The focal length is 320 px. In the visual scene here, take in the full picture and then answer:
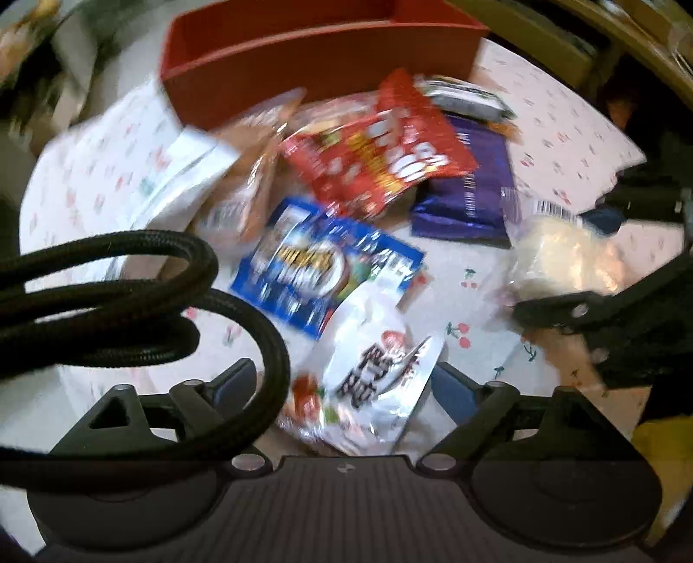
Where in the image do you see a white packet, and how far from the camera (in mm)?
(371,360), 146 mm

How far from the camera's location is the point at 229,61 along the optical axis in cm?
17.5

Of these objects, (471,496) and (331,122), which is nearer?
(471,496)

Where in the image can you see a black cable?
(129, 303)

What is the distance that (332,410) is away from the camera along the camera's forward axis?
14.6 centimetres

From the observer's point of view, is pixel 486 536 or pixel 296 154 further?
pixel 296 154

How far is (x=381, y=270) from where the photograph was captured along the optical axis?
167mm

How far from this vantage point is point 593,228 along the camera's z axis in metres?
0.138

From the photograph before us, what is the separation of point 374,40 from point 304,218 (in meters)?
0.160

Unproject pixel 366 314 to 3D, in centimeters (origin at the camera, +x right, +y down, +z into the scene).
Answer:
(1.0, 1.1, 15.8)

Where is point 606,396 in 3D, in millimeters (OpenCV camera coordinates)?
(173, 69, 154)

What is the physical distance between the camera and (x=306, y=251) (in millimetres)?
168

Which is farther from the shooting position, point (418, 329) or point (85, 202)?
point (85, 202)

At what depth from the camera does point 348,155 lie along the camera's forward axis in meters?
0.168

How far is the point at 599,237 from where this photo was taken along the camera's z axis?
134mm

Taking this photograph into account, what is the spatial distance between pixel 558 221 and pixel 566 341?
0.079 meters

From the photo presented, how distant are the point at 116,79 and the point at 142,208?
49.00 inches

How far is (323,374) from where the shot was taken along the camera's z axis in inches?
5.89

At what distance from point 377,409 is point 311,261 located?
0.081 m
